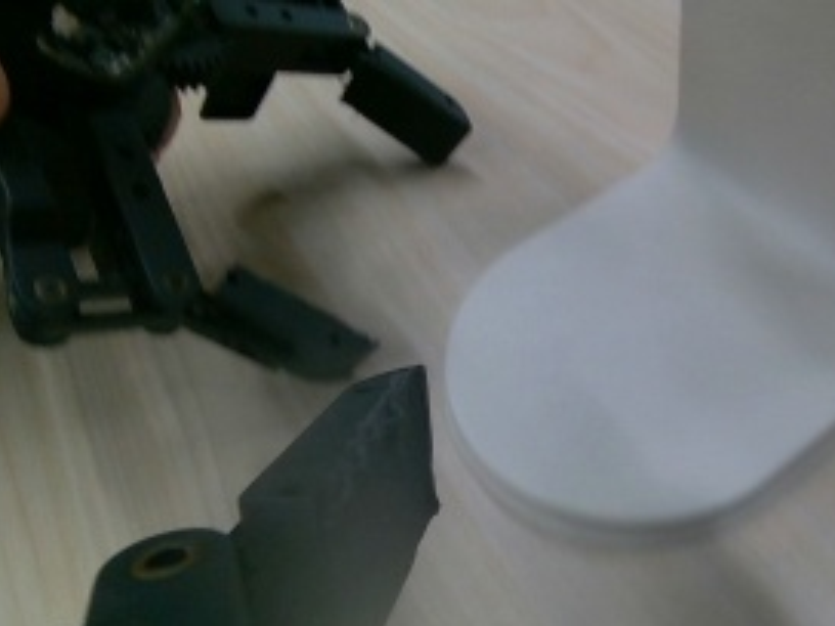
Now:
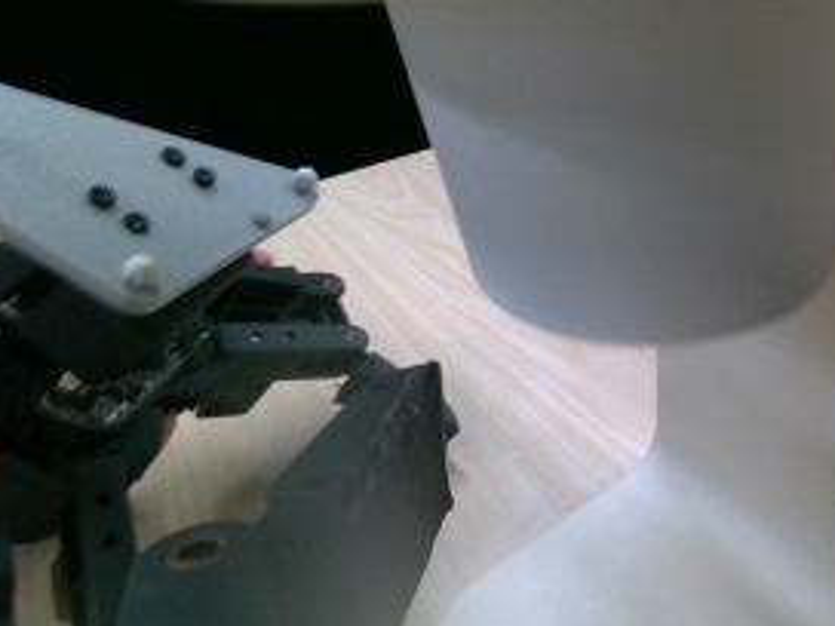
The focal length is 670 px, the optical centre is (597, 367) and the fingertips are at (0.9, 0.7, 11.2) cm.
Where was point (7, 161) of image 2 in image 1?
out of view
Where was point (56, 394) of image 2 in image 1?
[52, 35]
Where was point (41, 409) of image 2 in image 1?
[40, 52]
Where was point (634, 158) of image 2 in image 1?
out of view
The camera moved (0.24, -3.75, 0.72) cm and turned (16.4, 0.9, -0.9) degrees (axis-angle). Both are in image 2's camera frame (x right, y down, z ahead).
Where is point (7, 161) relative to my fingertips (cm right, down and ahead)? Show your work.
Same point in image 1: out of view, so can't triangulate
Depth: about 12.8 cm
Right of the camera = (x - centre x) * depth / focal length = (7 - 597) * 12.8 / 670 = -11.3 cm
Down from the camera = (y - centre y) * depth / focal length = (161 - 367) * 12.8 / 670 = -3.9 cm
From the fingertips = (right, down, depth) - fingertips = (-11.3, -3.9, 12.8) - (0.9, 0.7, 11.2) = (-12.2, -4.6, 1.6) cm
Is that point where the fingertips would close? no
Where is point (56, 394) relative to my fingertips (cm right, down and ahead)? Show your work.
Same point in image 1: (52, 35)
Lens distortion: small
Without the rotation = (52, 35) rotated by (-16.4, -0.9, 0.9) degrees = (90, 239)
Shift in y = 239 - 394 = -155 px
Pixels from centre = 239 - 367 = -128 px
Depth = (focal length * move down - pixels from centre * move ahead) / shift = (670 * (-3.75) - (-128) * 0.72) / (-155) = (-2512.5 - (-92.16)) / (-155) = -2420.34 / (-155) = 15.6 cm
Right of the camera = (x - centre x) * depth / focal length = (56 - 597) * 15.6 / 670 = -12.6 cm
Down from the camera = (y - centre y) * depth / focal length = (394 - 367) * 15.6 / 670 = 0.6 cm
From the fingertips = (right, down, depth) - fingertips = (-12.6, 0.6, 15.6) - (0.9, 0.7, 11.2) = (-13.5, -0.1, 4.4) cm
Is that point where the fingertips would close? no
